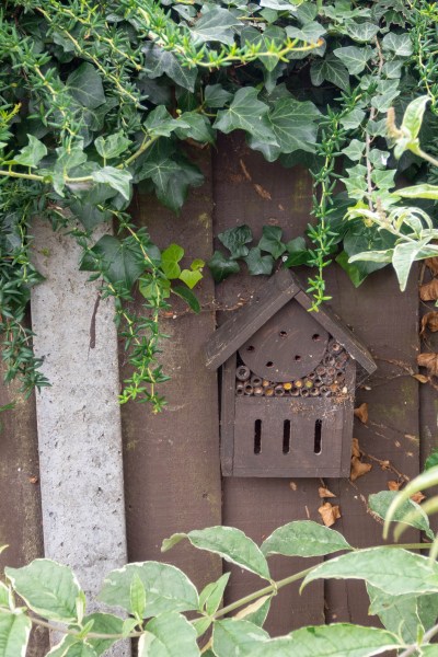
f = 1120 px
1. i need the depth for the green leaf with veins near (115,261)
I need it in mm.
1441 mm
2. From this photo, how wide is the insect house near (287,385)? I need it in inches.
7.9 in
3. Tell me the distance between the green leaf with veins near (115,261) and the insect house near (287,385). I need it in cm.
27.4 cm
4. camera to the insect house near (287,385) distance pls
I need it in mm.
1441 mm
